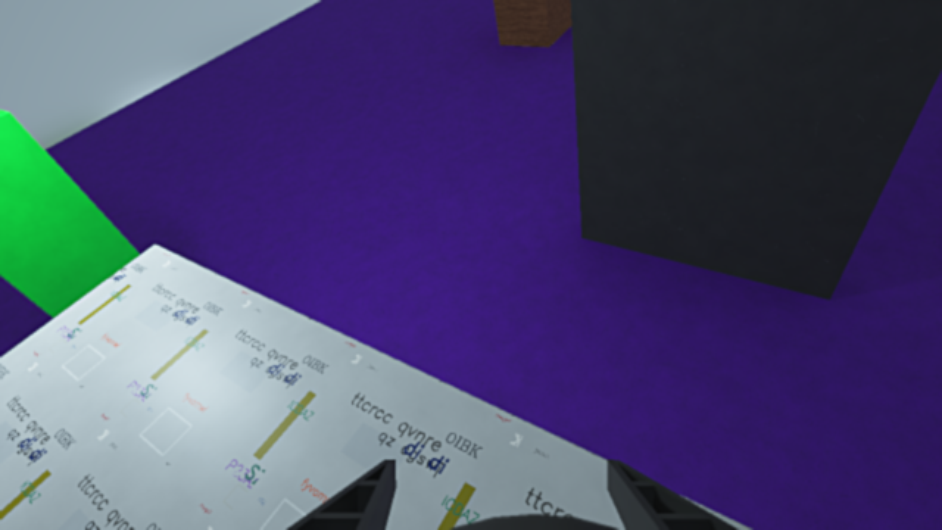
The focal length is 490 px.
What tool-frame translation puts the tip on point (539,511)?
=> Relative to the jaws and in their own frame, point (539,511) is 2.0 in right, 6.5 in down and 10.3 in forward.
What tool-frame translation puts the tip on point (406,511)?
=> Relative to the jaws and in their own frame, point (406,511) is 2.9 in left, 7.0 in down and 11.1 in forward.
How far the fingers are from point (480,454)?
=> The distance from the fingertips to point (480,454) is 13.4 in.
